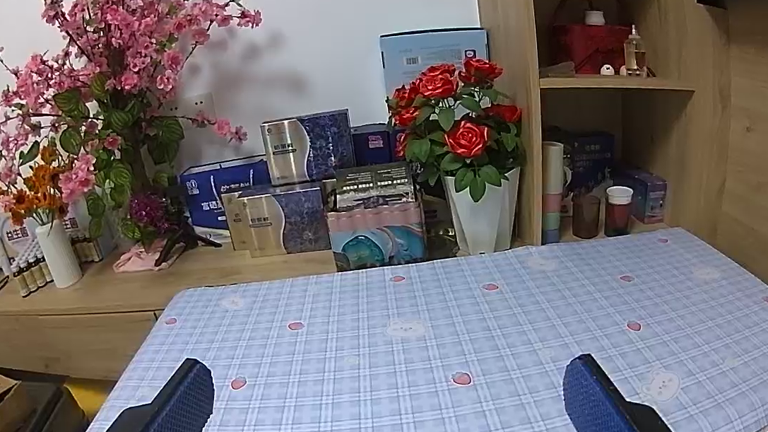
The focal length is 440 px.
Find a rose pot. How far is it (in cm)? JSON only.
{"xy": [484, 225], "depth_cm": 91.9}
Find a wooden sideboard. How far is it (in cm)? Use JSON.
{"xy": [83, 331], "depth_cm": 95.8}
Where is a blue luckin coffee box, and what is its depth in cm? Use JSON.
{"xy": [205, 181], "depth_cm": 112.9}
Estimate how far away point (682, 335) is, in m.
0.554
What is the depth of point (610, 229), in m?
0.957
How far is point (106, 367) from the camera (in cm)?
100.0
